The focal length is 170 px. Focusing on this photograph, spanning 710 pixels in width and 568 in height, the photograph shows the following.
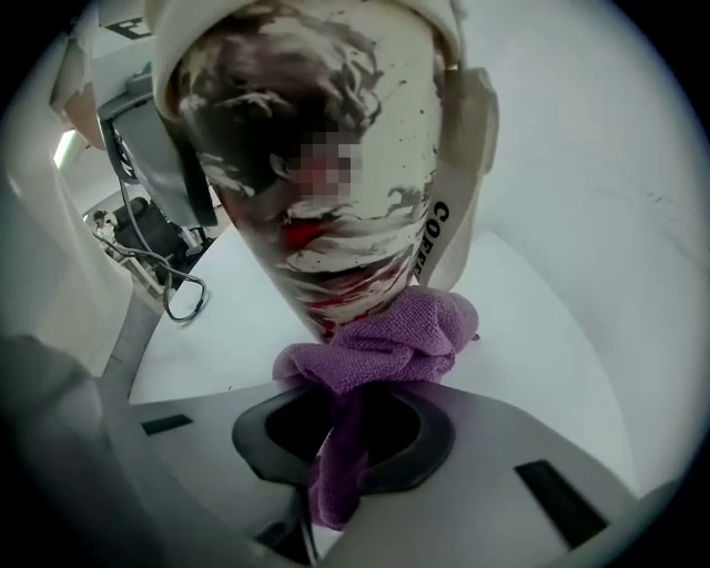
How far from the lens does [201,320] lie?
7.77 inches

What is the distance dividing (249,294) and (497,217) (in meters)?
0.444

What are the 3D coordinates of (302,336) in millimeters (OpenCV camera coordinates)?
(-59, 58, 177)

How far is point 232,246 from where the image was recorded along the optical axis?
322 mm

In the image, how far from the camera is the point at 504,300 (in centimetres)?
16.5

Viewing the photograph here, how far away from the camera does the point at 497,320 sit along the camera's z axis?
0.153 metres

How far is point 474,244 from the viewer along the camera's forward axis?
23.9cm

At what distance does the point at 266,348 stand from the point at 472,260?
0.294 meters

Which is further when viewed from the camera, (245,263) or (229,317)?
(245,263)

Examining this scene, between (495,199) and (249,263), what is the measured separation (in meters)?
0.471

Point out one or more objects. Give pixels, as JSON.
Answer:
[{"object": "cloth", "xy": [382, 340]}]

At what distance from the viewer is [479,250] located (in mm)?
227

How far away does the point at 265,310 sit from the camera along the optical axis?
203 mm

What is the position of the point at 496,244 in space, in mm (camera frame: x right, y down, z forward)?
(245, -69, 237)

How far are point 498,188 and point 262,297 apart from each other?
17.14 inches

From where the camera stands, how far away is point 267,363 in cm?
15.9

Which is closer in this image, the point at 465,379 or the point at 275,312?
the point at 465,379

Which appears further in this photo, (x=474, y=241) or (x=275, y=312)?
(x=474, y=241)
